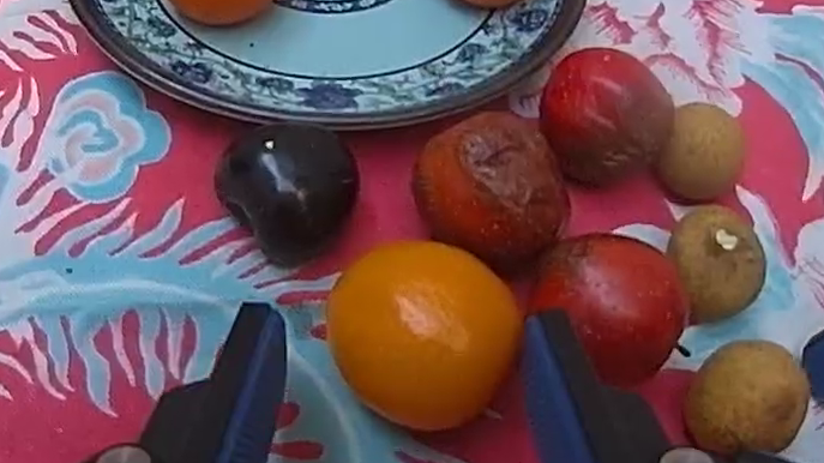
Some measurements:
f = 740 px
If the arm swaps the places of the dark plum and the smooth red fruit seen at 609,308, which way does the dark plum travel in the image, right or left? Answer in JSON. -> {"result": "right"}
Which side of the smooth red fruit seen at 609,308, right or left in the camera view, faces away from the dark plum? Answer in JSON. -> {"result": "right"}
